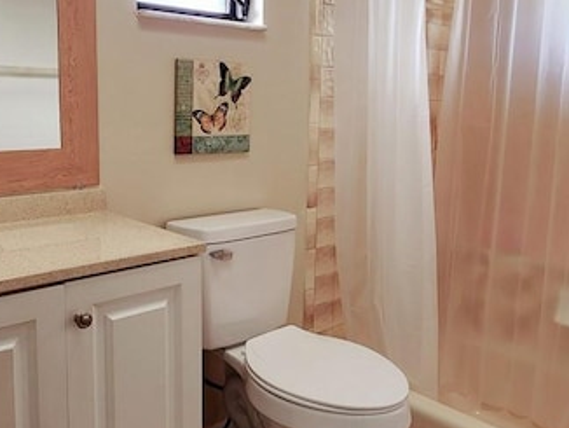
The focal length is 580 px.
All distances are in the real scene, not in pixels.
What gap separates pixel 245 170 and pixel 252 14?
21.5 inches

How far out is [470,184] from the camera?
7.55 ft

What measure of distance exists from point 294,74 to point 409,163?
0.53 metres

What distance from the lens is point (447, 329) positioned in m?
2.39

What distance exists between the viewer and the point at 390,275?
6.94 feet

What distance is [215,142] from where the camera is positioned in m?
1.91

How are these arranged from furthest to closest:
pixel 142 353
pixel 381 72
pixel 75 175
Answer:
pixel 381 72 > pixel 75 175 > pixel 142 353

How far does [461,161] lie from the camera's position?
231cm

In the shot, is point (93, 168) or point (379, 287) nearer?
point (93, 168)

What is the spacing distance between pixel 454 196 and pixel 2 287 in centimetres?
176

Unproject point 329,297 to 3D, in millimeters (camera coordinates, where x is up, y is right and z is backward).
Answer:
(-332, 179, -2382)

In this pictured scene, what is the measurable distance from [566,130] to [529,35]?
38 centimetres

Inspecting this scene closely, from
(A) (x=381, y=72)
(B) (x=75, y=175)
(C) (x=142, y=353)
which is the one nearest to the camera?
(C) (x=142, y=353)

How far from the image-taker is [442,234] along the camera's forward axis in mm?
2390

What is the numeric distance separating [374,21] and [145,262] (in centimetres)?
123

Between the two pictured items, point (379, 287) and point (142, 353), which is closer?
point (142, 353)

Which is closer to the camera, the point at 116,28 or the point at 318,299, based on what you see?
the point at 116,28

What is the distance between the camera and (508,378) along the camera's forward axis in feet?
7.35

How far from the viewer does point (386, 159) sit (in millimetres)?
2042

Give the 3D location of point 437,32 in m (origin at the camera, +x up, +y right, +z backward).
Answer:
(0.84, 0.70, -2.60)

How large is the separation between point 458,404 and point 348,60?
1.39 m

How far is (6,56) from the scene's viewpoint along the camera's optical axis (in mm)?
1486

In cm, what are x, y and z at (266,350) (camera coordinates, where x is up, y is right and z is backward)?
(-39, -5, -173)
